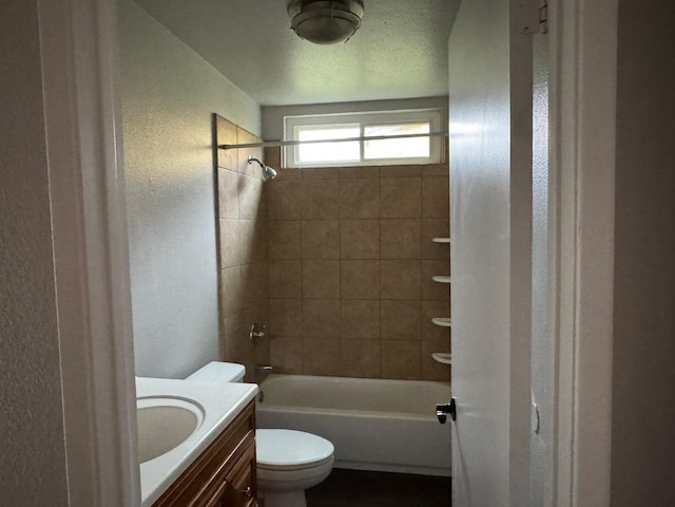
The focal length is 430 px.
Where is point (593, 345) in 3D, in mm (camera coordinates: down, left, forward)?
(128, -356, 595)

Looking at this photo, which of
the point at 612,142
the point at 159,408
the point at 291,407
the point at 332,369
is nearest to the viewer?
the point at 612,142

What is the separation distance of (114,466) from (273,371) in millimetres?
2853

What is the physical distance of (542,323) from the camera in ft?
2.44

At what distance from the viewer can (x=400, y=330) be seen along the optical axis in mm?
3246

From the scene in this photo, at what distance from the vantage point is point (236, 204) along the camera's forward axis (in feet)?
9.20

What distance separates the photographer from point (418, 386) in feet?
10.5

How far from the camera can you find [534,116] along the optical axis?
794mm

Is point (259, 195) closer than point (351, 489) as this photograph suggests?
No

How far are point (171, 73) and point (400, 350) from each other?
93.4 inches

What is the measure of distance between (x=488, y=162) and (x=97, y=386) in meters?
0.84

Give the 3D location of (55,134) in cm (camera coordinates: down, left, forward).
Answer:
(-16, 39, 59)

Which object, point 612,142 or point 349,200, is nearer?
point 612,142

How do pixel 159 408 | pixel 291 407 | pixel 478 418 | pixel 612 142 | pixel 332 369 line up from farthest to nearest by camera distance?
pixel 332 369, pixel 291 407, pixel 159 408, pixel 478 418, pixel 612 142

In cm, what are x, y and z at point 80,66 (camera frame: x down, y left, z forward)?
(-26, 36, 59)

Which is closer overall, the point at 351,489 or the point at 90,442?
the point at 90,442

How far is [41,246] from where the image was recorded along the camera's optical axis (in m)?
0.62

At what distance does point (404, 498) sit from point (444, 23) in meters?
2.48

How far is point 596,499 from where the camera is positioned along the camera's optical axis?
1.99 feet

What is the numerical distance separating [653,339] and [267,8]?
5.94 ft

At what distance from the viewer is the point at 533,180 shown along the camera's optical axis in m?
0.79

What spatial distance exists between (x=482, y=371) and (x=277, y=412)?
202 centimetres

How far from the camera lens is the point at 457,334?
1.38 meters
